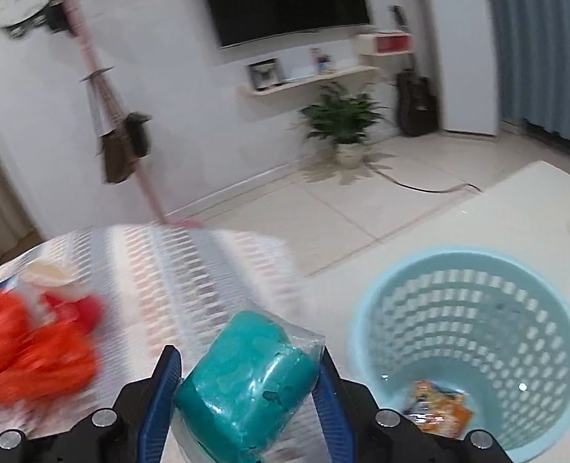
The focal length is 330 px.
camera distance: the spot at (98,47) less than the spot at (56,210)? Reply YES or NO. YES
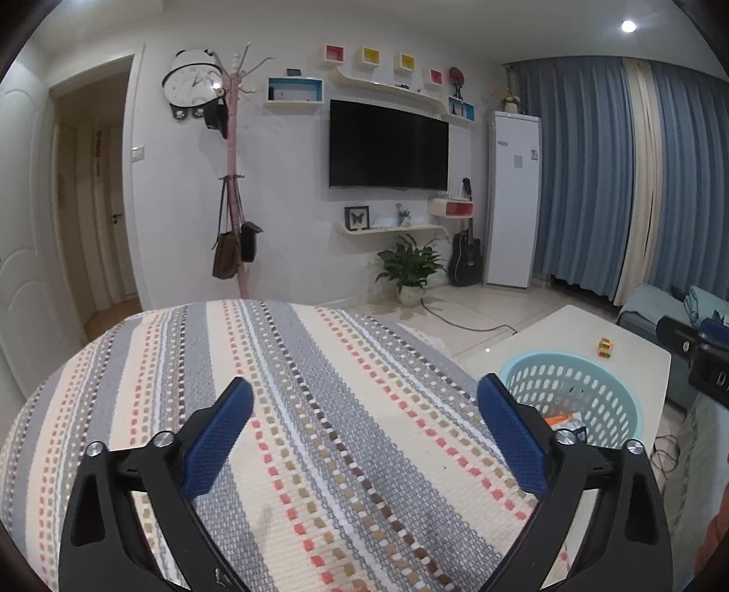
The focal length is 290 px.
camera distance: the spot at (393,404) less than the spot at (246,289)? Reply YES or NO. YES
